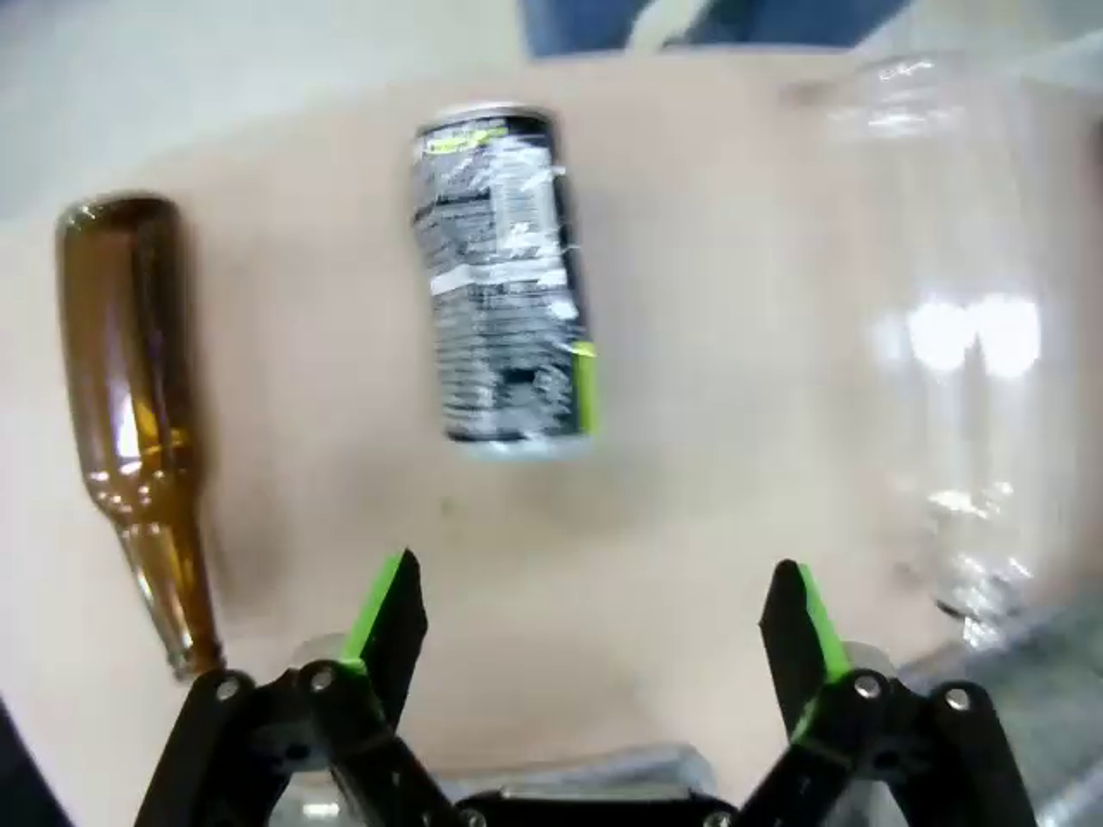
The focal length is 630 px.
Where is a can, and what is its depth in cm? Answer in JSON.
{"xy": [492, 228], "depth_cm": 18.9}
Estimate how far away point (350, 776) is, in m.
0.083
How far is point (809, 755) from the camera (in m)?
0.084
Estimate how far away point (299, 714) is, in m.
0.096
